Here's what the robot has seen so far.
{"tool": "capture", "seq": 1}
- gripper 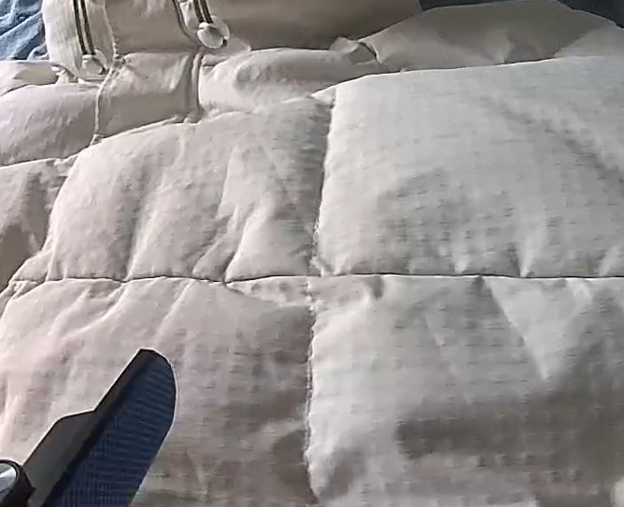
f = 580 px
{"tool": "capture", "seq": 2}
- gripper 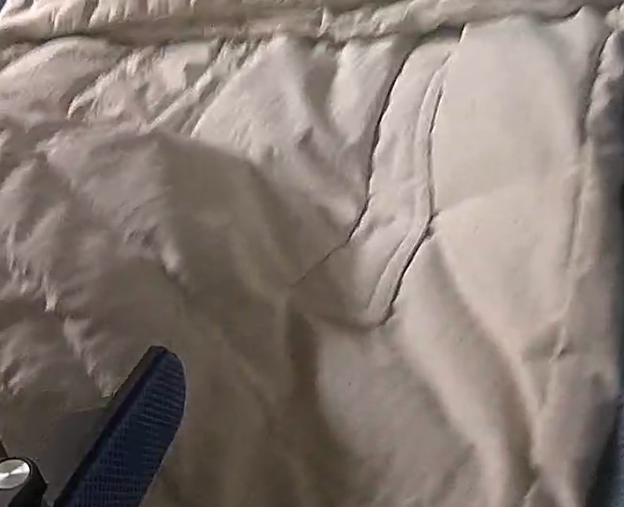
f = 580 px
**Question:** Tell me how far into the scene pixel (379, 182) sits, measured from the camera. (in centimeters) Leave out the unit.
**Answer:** 23.2

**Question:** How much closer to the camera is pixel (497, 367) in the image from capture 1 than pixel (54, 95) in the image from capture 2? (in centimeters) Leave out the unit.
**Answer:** 24.4

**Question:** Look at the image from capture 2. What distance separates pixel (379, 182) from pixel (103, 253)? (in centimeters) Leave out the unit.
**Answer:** 12.1

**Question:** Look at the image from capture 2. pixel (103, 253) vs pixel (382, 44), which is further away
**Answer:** pixel (382, 44)

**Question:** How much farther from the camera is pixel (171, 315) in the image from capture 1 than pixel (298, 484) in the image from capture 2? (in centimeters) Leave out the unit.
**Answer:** 3.6

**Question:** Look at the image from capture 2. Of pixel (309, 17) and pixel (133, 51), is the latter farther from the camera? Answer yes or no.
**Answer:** Yes.

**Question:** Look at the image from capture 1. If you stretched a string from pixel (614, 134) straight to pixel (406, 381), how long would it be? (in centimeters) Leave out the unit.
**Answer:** 10.6

